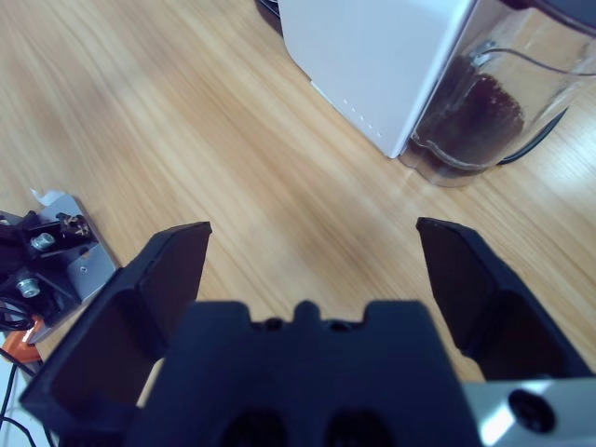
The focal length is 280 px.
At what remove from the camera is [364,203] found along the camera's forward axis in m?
0.264

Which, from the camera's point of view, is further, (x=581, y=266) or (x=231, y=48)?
(x=231, y=48)

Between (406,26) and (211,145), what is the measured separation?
0.205 m

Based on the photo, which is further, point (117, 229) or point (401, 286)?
point (117, 229)

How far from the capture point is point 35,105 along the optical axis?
317mm

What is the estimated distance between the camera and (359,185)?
0.878ft

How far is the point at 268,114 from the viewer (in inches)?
11.50

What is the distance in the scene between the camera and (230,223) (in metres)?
0.267

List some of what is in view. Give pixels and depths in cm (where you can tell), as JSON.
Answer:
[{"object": "machine", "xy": [372, 56], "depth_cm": 19.4}, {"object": "clear water tank", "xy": [484, 103]}]

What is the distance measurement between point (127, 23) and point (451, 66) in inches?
15.35

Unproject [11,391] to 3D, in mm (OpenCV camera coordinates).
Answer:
(-278, 147, 246)

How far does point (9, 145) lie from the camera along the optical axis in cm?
30.7

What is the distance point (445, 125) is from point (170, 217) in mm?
252

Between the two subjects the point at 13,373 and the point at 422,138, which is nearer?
the point at 422,138

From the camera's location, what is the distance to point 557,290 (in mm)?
235

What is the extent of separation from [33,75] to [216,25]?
0.786 ft

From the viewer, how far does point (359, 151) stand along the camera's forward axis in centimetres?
27.6

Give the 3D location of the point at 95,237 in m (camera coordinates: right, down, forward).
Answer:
(-0.200, 0.001, 0.262)
